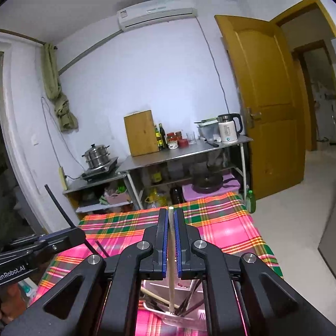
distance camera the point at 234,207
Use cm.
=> 53.0
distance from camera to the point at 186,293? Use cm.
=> 19.6
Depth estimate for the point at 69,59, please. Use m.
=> 1.271
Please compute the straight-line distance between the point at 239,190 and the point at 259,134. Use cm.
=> 56.1
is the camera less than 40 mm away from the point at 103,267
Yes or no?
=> No.
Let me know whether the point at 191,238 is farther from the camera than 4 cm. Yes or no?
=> Yes.
